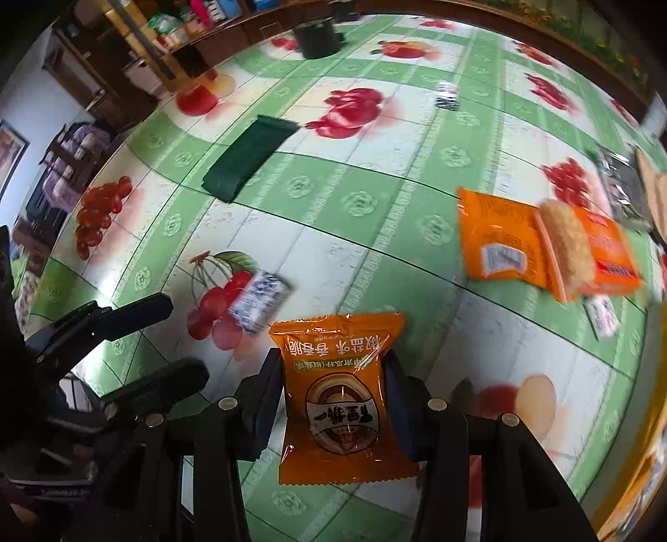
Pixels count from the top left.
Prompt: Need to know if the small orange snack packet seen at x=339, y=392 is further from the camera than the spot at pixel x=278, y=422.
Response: No.

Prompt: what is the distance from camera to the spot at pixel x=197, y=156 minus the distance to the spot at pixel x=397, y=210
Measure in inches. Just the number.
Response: 3

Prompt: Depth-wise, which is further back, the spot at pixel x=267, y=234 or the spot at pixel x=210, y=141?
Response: spot at pixel x=210, y=141

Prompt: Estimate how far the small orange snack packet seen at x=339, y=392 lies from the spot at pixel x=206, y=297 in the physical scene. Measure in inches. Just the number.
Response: 5

